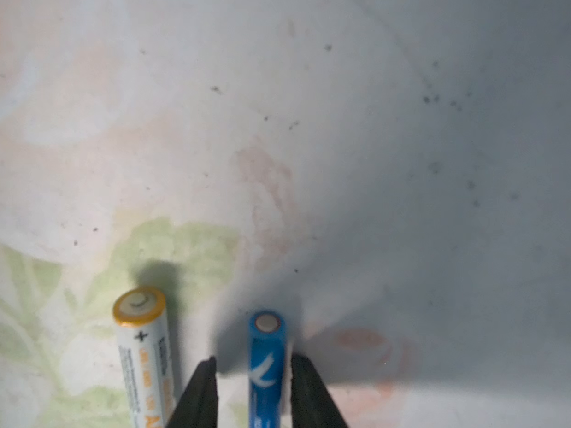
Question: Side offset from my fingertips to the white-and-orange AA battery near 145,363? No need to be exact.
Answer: left by 3 cm

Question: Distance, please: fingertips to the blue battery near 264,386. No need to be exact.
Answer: around 1 cm

